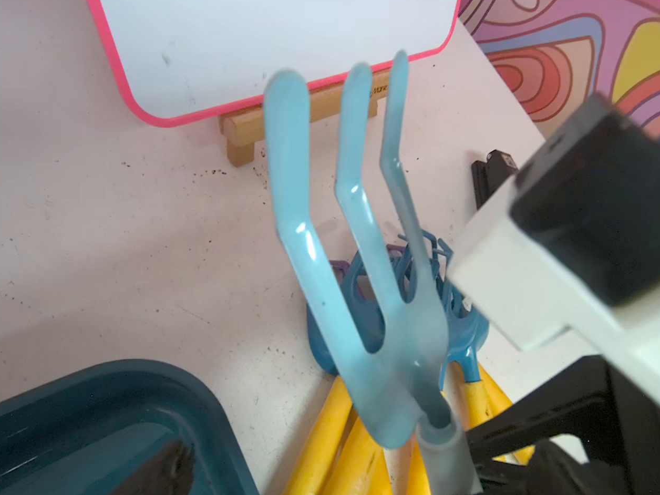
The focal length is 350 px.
The lateral move that lines the hand up with the storage box at column 112, row 375 is 11.8 cm left.
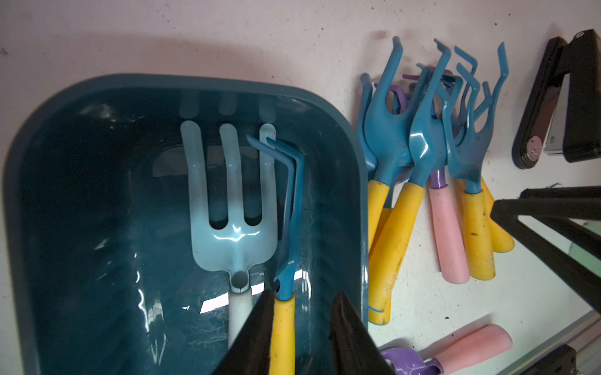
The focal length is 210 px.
The lateral move that lines the hand up with the yellow handle at column 284, row 331 is 1.3 cm left.
